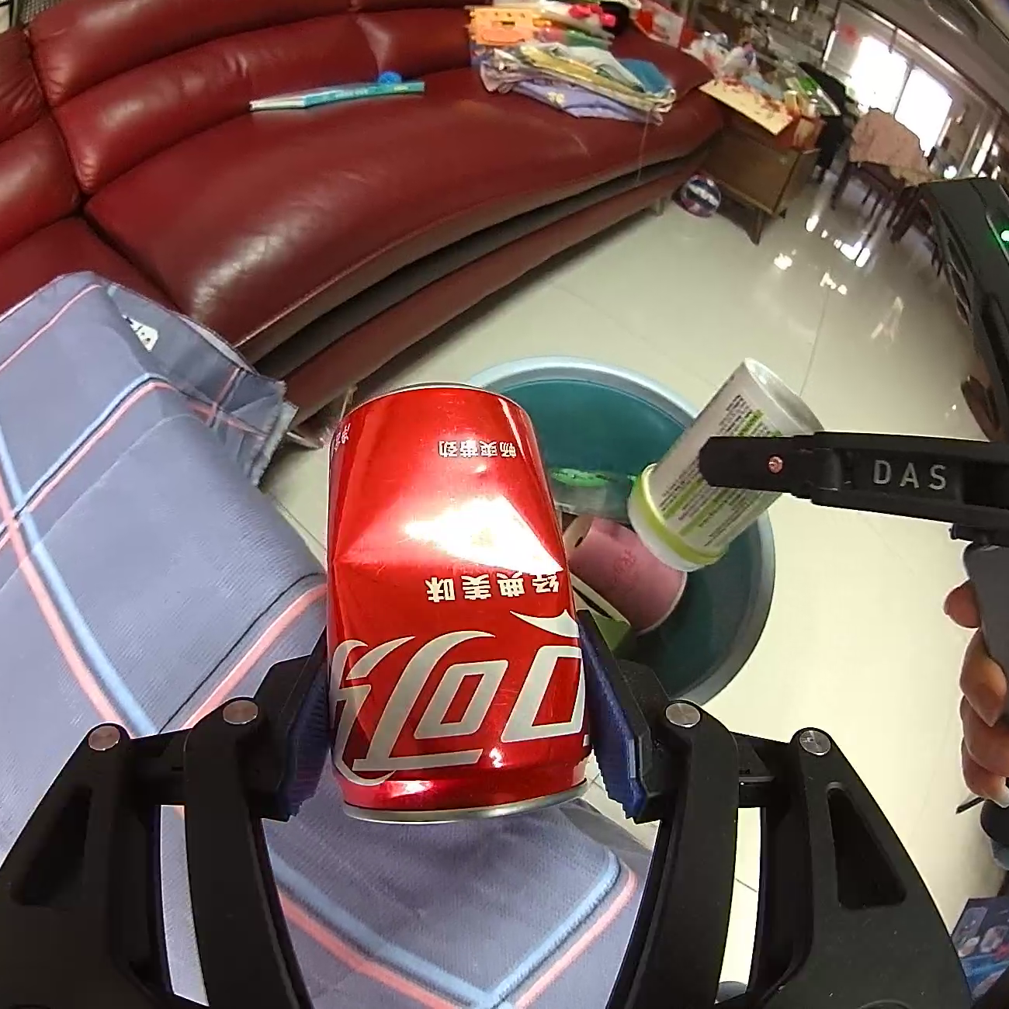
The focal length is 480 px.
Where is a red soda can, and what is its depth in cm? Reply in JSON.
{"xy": [456, 674], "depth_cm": 7.9}
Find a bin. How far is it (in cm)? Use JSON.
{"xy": [594, 414], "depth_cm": 33.3}
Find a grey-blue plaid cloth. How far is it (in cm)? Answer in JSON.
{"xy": [68, 548], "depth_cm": 16.5}
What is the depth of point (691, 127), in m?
0.88
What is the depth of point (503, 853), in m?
0.13
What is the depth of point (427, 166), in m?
0.51
